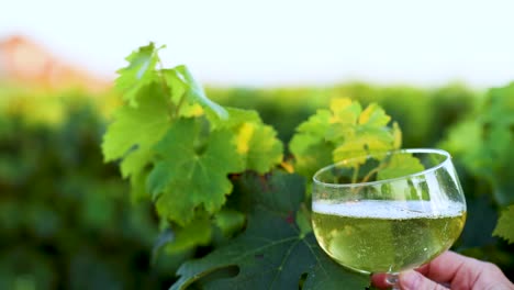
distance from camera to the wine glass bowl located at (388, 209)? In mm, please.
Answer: 574
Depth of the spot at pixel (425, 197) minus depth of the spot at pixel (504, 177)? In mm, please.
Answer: -216
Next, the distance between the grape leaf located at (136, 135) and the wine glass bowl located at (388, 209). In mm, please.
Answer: 216
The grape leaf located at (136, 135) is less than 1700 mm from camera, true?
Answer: Yes.
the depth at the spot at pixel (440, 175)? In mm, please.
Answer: 591
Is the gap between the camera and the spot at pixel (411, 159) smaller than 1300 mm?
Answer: Yes.
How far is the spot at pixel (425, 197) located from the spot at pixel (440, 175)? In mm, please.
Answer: 22
